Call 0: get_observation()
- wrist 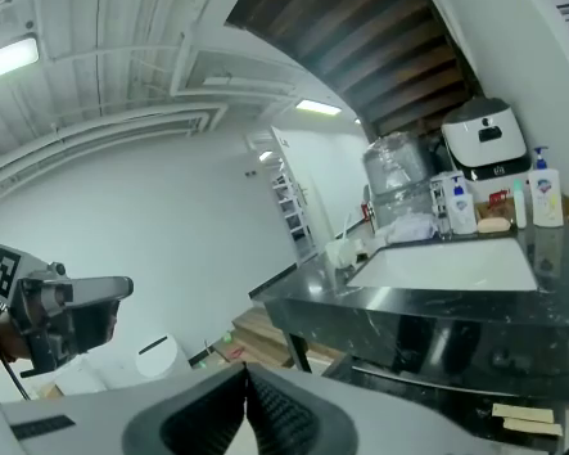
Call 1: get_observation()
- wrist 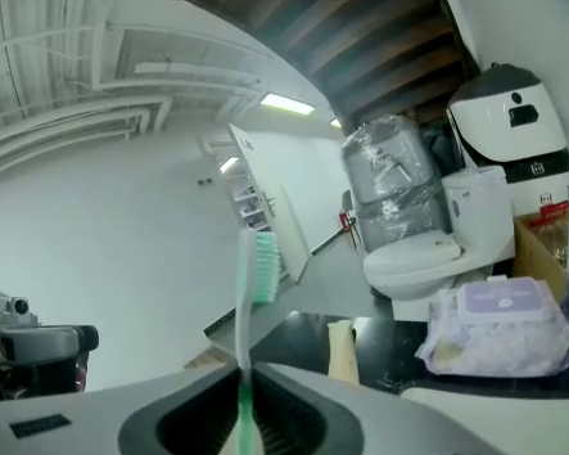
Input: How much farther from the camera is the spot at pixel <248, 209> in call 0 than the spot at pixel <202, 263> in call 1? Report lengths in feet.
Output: 2.4 feet
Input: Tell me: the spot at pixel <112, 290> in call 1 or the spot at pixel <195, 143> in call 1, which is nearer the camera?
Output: the spot at pixel <112, 290> in call 1
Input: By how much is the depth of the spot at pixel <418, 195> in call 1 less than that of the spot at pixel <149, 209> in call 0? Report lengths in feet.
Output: 2.4 feet
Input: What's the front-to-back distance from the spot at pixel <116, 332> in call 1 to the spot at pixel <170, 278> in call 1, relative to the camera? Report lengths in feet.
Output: 1.6 feet
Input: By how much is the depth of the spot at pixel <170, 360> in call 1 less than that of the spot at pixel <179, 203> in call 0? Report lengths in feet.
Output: 2.2 feet
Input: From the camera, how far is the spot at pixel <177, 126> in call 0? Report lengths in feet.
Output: 6.8 feet
